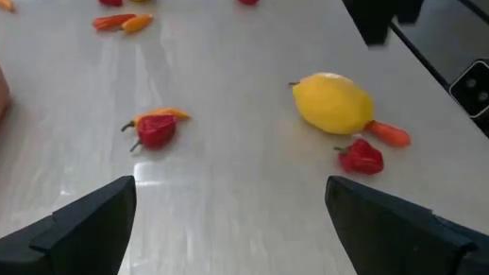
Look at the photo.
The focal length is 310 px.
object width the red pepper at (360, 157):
1.3 inches
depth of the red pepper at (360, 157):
9.7 inches
